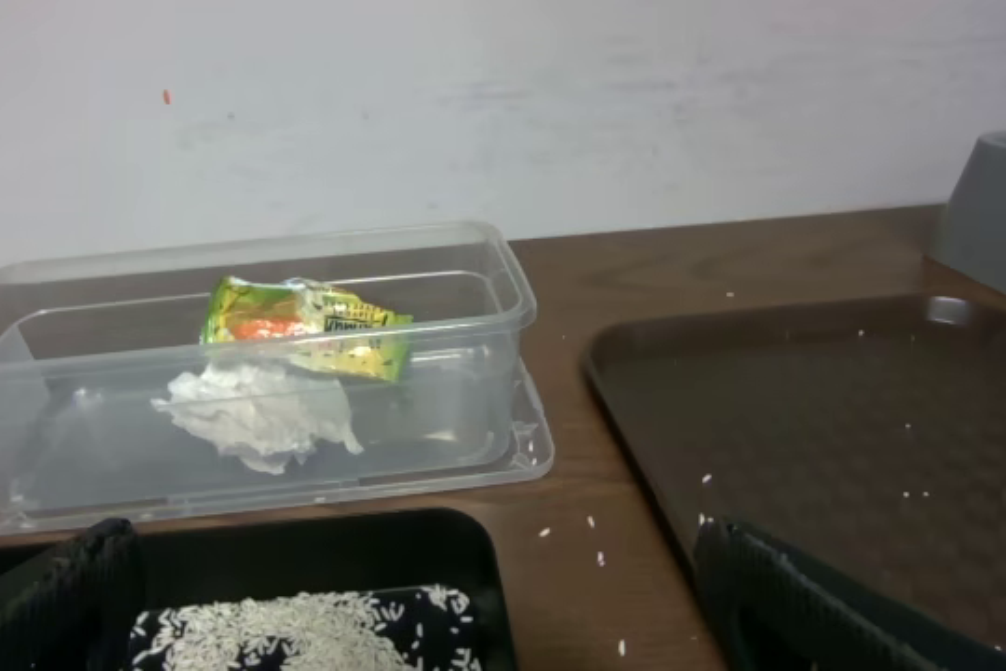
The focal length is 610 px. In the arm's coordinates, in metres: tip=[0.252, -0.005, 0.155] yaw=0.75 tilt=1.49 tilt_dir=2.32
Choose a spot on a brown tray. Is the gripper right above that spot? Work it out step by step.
Brown tray: at (829, 403)
Spot straight below the gripper: below the image
Offset right in the image: about 0.241 m
Offset up in the image: about 0.226 m
Image right, in the arm's axes = (cos(yaw), sin(yaw)) = (cos(0.75), sin(0.75)) = (0.732, 0.682)
Image up, in the arm's axes = (-sin(yaw), cos(yaw)) = (-0.682, 0.732)
Move = offset right * image right + offset up * image up = 0.241 * (0.732, 0.682) + 0.226 * (-0.682, 0.732) = (0.022, 0.330) m
New position = tip + move = (0.252, -0.005) + (0.022, 0.330) = (0.274, 0.325) m
Distance to move = sqrt(0.022^2 + 0.330^2) = 0.331 m
Lined up (within 0.02 m)? 0.331 >= 0.02, so no
